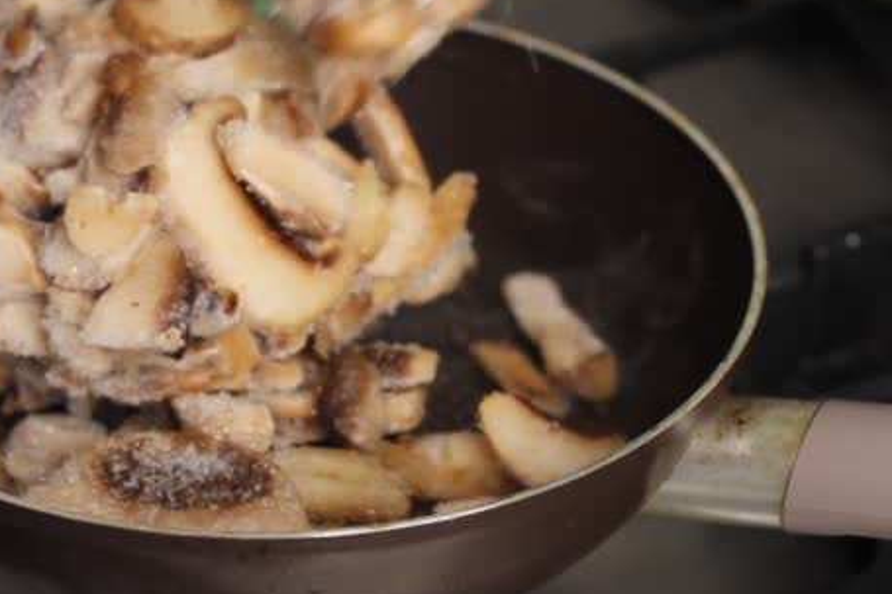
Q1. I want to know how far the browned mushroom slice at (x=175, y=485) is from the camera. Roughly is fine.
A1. 0.48 meters

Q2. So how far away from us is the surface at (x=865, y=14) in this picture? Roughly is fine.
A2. 0.64 meters

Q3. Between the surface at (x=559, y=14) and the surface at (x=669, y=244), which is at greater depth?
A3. The surface at (x=559, y=14)

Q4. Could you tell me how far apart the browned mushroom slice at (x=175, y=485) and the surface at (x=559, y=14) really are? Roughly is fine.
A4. 0.23 meters

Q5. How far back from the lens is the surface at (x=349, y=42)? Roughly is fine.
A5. 0.46 meters

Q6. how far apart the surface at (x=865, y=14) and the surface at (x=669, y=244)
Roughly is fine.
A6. 0.12 meters

